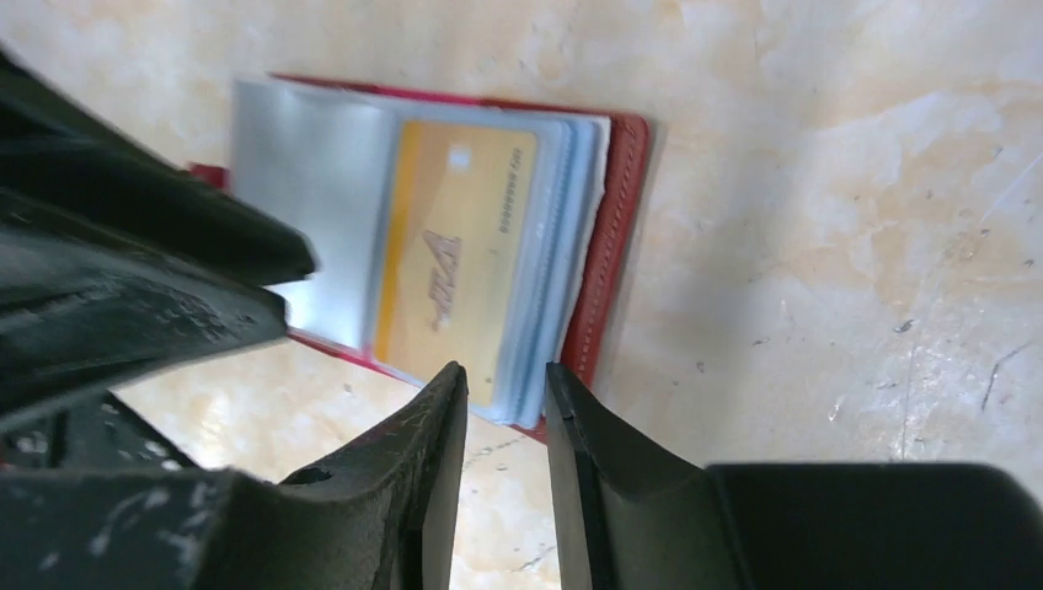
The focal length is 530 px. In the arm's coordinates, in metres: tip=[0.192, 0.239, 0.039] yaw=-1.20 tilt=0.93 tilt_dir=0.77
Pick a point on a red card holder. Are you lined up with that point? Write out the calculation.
Red card holder: pixel (631, 135)
Going straight down, the gripper lands at: (534, 362)
Error right in the image ≈ 0.028 m
Error up in the image ≈ 0.067 m
Image right, in the arm's axes = (cos(yaw), sin(yaw)) = (cos(-1.20), sin(-1.20)) = (0.362, -0.932)
Image up, in the arm's axes = (-sin(yaw), cos(yaw)) = (0.932, 0.362)
Move = error right × image right + error up × image up = 0.028 × (0.362, -0.932) + 0.067 × (0.932, 0.362) = (0.073, -0.002) m
Goal = tip + move = (0.192, 0.239) + (0.073, -0.002) = (0.265, 0.237) m
Distance to move = √(0.073² + (-0.002)²) = 0.073 m
Lined up (within 0.02 m)? 0.073 ≥ 0.02, so no
